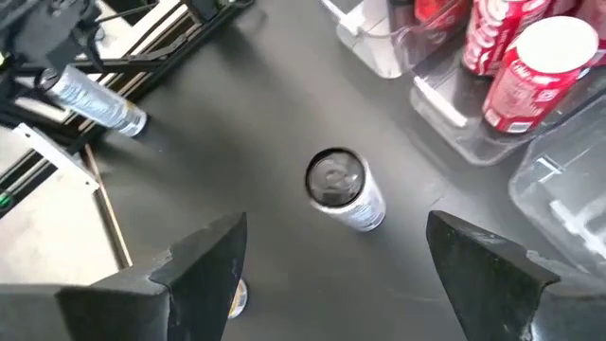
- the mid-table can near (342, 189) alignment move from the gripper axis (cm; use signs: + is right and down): 1.8, 4.8
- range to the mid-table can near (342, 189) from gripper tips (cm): 14.9
